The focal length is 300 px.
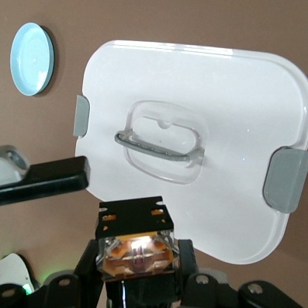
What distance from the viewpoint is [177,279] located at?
136 millimetres

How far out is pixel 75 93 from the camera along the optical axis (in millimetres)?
712

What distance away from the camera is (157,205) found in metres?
0.152

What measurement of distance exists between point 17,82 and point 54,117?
170mm

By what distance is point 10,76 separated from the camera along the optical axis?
88.7cm

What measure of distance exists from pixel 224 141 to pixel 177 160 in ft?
0.186

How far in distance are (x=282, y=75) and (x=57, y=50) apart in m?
0.608

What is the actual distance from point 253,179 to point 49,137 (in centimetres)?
61.7

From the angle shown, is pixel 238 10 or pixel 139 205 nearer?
pixel 139 205

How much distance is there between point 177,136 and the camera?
370 millimetres

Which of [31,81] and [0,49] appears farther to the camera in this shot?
[0,49]

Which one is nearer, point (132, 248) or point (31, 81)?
point (132, 248)

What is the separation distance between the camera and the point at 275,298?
0.102 meters

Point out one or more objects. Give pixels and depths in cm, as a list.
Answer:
- orange switch (136, 255): 13.5 cm

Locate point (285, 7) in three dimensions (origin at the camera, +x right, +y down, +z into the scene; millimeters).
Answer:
(188, -211, 419)

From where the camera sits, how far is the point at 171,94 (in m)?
0.366

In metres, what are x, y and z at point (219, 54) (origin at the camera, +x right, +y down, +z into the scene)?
(0.072, -0.109, 0.324)

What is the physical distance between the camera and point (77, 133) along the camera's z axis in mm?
469
